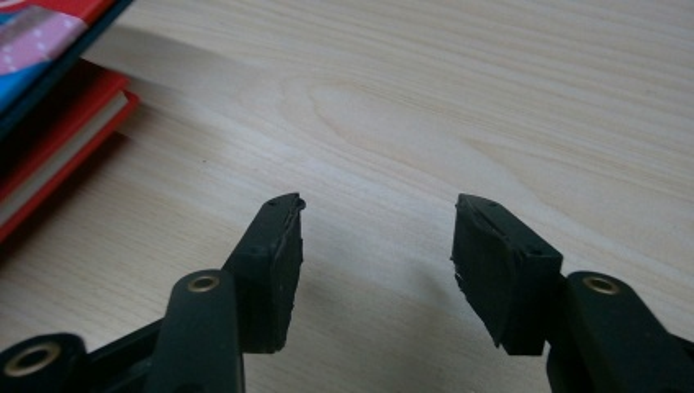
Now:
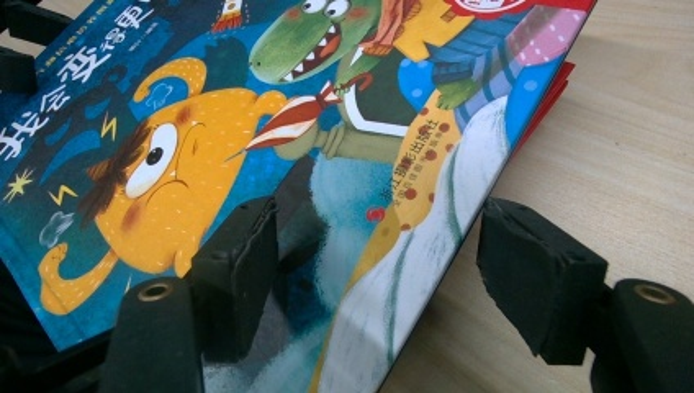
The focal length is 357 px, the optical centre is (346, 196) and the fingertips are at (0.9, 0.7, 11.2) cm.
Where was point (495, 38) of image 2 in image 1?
out of view
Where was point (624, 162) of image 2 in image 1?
[206, 181]
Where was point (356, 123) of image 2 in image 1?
out of view
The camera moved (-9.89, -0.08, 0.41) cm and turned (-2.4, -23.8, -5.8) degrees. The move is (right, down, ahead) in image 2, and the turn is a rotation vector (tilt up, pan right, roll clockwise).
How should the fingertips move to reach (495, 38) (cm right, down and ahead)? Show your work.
Same point in image 1: out of view, so can't triangulate
Depth by eye ≈ 10.1 cm
Right of the camera = (x − centre x) × depth ÷ focal length = (495 − 346) × 10.1 ÷ 357 = 4.2 cm
Down from the camera = (y − centre y) × depth ÷ focal length = (38 − 196) × 10.1 ÷ 357 = -4.5 cm
Offset = (right, down, depth) − fingertips = (4.2, -4.5, 10.1) − (0.9, 0.7, 11.2) = (3.3, -5.2, -1.1) cm
Between the fingers? no
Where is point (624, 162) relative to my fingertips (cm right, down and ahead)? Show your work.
Same point in image 1: (206, 181)
Lens distortion: small
With the camera's turn undone = (206, 181) rotated by (2.4, 23.8, 5.8) degrees = (363, 161)
Shift in x = 363 − 624 = -261 px
Pixels from centre = 363 − 346 = 17 px
Depth = (focal length × move right − pixels from centre × move ahead) ÷ shift = (357 × (-9.89) − 17 × 0.41) ÷ (-261) = (-3530.73 − 6.97) ÷ (-261) = -3537.7 ÷ (-261) = 13.6 cm
Right of the camera = (x − centre x) × depth ÷ focal length = (624 − 346) × 13.6 ÷ 357 = 10.6 cm
Down from the camera = (y − centre y) × depth ÷ focal length = (162 − 196) × 13.6 ÷ 357 = -1.3 cm
Offset = (right, down, depth) − fingertips = (10.6, -1.3, 13.6) − (0.9, 0.7, 11.2) = (9.7, -2.0, 2.4) cm
Between the fingers? no
